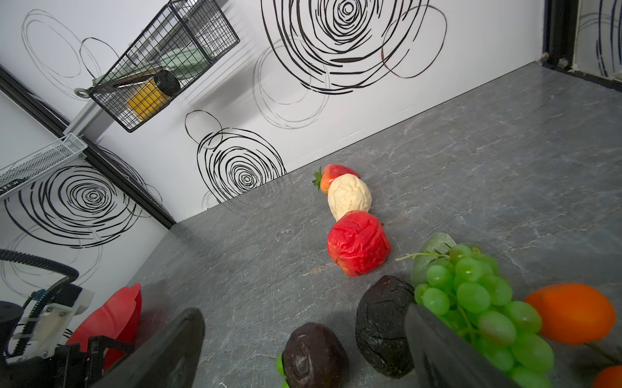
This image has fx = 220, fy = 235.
(1) If the image's left-right axis were reversed, which side of the orange at [554, 301] would the red plastic strawberry at [325, 177] be on: right or left? Answer in JSON.
Solution: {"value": "right"}
(2) For the orange at [554, 301] to have a larger x coordinate than the red plastic strawberry at [325, 177], which way must the x-axis increase across the image: right or left? Answer in JSON.
Solution: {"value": "right"}
